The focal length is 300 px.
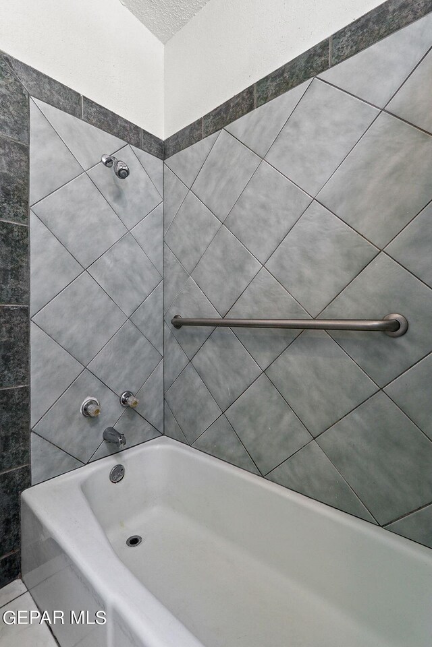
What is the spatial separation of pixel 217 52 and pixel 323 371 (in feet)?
4.38

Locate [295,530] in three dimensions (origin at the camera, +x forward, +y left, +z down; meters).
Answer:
(0.98, -0.26, 0.67)

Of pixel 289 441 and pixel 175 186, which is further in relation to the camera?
pixel 175 186

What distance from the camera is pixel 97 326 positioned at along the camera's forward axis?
1217mm

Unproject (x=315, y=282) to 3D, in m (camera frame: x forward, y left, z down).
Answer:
(0.96, -0.32, -0.13)

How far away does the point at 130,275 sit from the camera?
1330mm

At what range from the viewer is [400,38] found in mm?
791

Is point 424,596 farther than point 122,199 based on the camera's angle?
No

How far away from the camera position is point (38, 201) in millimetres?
1037

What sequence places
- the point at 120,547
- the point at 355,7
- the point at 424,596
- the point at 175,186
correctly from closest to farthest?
1. the point at 424,596
2. the point at 355,7
3. the point at 120,547
4. the point at 175,186

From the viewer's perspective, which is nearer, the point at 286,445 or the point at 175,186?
the point at 286,445

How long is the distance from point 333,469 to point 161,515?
0.80 metres

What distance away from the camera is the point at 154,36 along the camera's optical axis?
143cm

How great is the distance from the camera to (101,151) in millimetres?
1213

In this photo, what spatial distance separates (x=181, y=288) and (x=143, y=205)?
42 centimetres

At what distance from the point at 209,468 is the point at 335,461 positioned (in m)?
0.52

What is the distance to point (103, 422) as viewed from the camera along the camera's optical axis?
48.9 inches

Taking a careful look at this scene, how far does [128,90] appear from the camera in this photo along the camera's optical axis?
1316 millimetres

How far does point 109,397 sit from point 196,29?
1634mm

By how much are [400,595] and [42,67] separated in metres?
1.93

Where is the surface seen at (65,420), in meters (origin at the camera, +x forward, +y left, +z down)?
(1.12, 0.56, 0.36)

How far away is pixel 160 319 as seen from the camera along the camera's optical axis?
57.9 inches

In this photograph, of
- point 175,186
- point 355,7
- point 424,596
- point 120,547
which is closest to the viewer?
point 424,596
